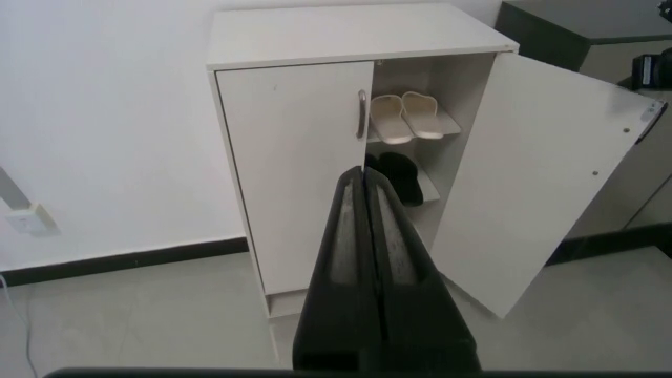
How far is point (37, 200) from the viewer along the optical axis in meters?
1.02

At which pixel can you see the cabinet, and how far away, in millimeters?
(347, 32), 687 millimeters

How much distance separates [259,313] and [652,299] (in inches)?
58.31

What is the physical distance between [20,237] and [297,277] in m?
0.91

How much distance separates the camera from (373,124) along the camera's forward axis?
867 millimetres

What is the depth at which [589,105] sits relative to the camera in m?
0.63

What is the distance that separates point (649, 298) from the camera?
1305mm

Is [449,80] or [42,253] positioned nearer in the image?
[449,80]

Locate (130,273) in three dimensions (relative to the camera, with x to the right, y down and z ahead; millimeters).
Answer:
(-753, 301, 1261)

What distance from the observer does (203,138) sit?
3.265ft

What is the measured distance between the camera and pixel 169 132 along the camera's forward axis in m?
0.96

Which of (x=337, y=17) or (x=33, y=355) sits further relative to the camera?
(x=33, y=355)

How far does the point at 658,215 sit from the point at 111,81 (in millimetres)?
1904

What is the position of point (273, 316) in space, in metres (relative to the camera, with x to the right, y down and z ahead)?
(-0.204, 0.416, 1.146)

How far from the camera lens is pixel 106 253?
1214mm

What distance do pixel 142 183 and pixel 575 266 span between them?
5.378 ft

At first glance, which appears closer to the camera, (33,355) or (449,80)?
(449,80)

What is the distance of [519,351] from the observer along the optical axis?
115.8 centimetres
